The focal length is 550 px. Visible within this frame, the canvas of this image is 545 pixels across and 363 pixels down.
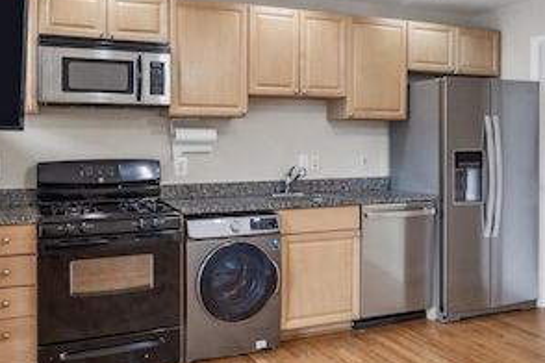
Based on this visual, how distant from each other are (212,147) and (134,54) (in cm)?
91

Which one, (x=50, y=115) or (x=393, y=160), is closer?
(x=50, y=115)

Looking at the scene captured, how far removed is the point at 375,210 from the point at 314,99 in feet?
3.43

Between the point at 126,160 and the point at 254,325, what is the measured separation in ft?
4.58

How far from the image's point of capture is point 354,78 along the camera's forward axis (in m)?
4.10

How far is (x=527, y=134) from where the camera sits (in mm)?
4210

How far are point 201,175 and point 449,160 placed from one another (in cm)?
183

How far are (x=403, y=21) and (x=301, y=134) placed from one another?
1205 millimetres

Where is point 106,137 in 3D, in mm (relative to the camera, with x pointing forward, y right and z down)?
(3745, -1137, -303)

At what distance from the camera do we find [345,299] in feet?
12.6

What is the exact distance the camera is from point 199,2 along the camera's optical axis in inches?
142

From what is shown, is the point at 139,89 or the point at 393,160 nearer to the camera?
the point at 139,89

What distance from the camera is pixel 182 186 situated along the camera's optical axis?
396 centimetres

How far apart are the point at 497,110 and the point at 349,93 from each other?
1123 millimetres

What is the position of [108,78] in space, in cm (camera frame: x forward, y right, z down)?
(339, -102, -65)

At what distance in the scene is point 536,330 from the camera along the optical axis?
3875 millimetres

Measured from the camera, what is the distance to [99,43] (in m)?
3.39

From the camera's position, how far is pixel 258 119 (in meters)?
4.18

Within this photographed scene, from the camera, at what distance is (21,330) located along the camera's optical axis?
2991mm

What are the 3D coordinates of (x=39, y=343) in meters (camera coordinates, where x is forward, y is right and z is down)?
(3.00, -1.26, 0.87)

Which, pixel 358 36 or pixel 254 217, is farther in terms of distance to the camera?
pixel 358 36
